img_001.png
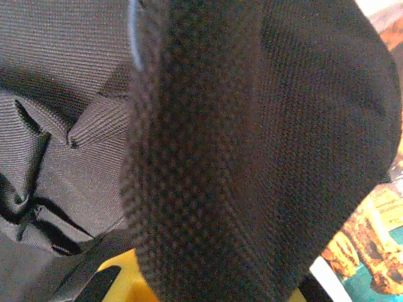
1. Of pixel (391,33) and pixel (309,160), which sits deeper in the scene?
pixel (391,33)
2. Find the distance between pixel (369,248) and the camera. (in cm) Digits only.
16.6
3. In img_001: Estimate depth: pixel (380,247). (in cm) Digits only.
16.3
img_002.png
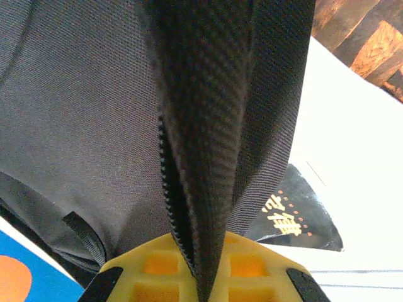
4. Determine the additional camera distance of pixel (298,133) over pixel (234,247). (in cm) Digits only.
9.5
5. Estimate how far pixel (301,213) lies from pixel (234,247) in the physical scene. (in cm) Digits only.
15.4
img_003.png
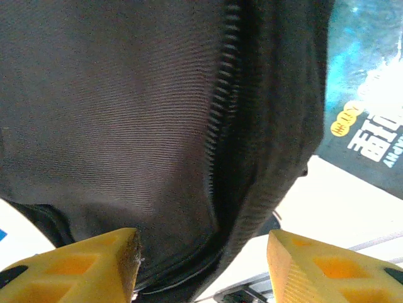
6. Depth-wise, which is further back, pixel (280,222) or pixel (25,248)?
pixel (25,248)
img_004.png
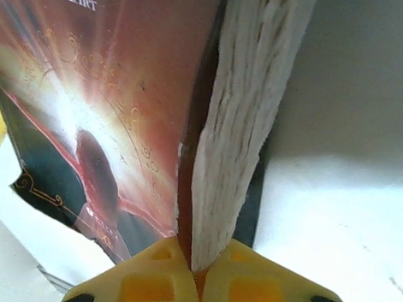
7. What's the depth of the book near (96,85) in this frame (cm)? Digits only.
9.7
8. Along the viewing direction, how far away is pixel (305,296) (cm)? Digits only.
6.5
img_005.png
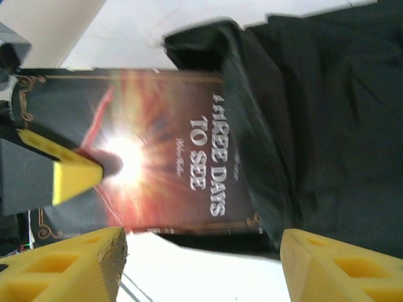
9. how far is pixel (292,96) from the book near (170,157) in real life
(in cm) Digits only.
15.6
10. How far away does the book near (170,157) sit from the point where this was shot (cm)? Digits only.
21.3
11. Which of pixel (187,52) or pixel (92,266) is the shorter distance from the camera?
pixel (92,266)
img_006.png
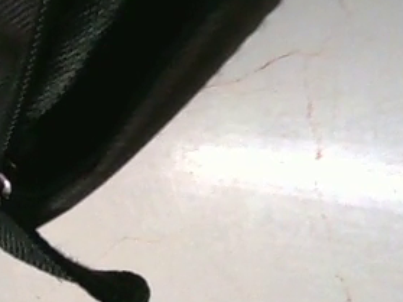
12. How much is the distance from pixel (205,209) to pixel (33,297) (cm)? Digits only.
14.3
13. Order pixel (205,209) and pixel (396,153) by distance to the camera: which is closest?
pixel (396,153)
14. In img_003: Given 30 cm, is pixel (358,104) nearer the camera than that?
Yes
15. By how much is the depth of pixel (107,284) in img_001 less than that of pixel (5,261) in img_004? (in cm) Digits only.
61.6
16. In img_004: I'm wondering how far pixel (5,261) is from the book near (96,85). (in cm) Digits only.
72.1
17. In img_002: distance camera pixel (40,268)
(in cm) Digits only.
63.9
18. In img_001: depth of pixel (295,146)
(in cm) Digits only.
6.7
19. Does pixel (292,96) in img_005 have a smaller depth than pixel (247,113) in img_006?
No
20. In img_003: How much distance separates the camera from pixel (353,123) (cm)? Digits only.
14.8
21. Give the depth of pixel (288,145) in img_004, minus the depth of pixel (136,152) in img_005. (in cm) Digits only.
-10.7
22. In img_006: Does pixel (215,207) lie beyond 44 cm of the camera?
No
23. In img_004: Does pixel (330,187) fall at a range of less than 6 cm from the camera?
No
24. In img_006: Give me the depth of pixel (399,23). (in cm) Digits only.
16.3
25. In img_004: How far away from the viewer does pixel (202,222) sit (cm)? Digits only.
7.7
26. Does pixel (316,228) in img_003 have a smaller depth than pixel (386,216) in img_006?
No
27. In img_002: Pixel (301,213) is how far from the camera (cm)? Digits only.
20.7
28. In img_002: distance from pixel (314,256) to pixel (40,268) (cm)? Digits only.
68.3
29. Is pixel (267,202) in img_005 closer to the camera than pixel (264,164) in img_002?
No
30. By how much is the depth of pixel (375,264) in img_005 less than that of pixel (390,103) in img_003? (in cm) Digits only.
6.9
